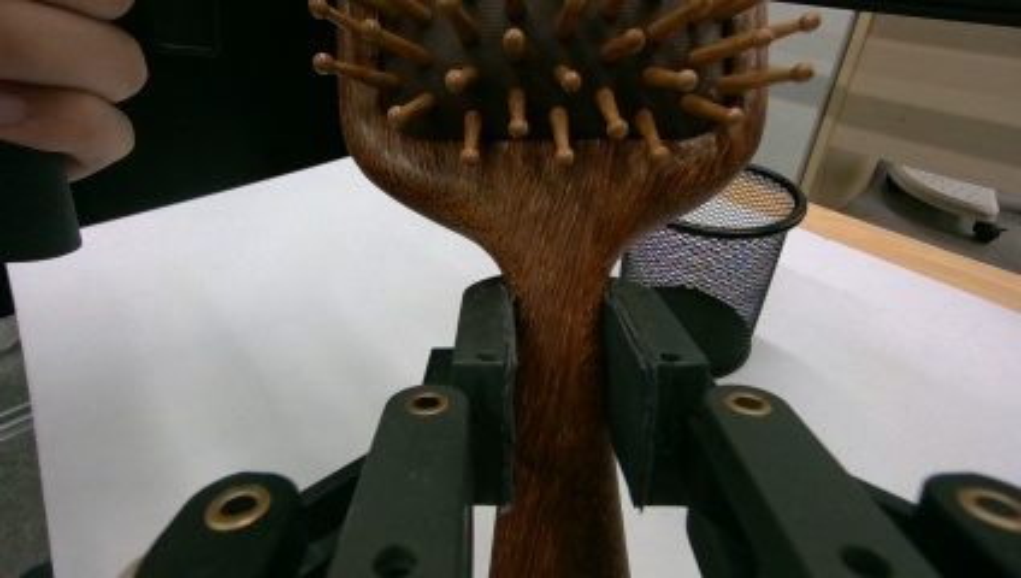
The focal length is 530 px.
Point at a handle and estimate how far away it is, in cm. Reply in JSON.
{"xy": [39, 234], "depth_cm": 13.9}
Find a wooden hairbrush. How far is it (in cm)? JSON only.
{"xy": [550, 119], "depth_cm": 8.9}
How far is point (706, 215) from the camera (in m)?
0.309
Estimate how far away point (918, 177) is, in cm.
162.0
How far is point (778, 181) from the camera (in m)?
0.277
